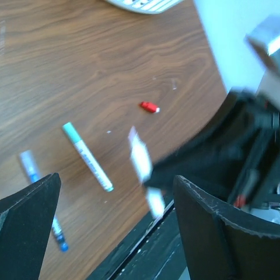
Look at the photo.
Prompt: Compare the depth of the green-capped pen at (x=86, y=158) and the red cap at (x=149, y=106). Which is farther?
Response: the red cap

Prompt: Judging by depth only, is the point at (x=123, y=149) nearer to the viewer than the blue pen at (x=29, y=165)? Write 1 for yes and 0 for no.
Response: 0

Prompt: Could you estimate how far the point at (x=177, y=264) is from the camera?
Response: 43.3 cm

Prompt: So how far away from us is the point at (x=271, y=26) in this picture?
Response: 17.1 cm

Prompt: Please report the distance between the lens and the point at (x=54, y=262).
Response: 28.8 cm

Prompt: what depth is the point at (x=279, y=22) at
Response: 16.7 cm

Prompt: Give me the range from the camera to the point at (x=220, y=266).
Response: 7.5 cm

Prompt: What's the straight distance from the point at (x=220, y=266) over to the blue pen at (x=29, y=165)?
Response: 26.0 cm

